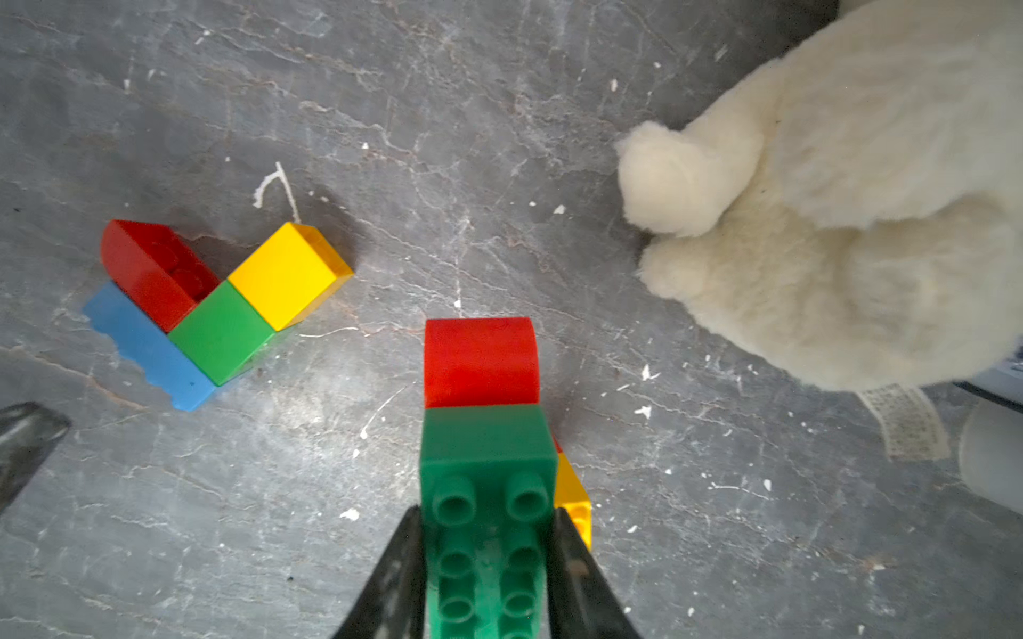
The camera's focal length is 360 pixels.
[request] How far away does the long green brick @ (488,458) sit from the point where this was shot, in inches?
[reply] Its depth is about 3.2 inches.
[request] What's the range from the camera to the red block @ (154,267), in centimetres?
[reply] Roughly 16.2 centimetres.
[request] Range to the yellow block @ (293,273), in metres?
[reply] The yellow block @ (293,273) sits about 0.167 metres away.
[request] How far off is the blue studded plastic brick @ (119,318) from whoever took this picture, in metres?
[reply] The camera is 0.164 metres from the blue studded plastic brick @ (119,318).
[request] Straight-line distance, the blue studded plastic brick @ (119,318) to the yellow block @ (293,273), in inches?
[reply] About 3.2 inches, straight-line.
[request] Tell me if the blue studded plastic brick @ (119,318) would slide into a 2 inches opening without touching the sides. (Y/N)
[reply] Y.
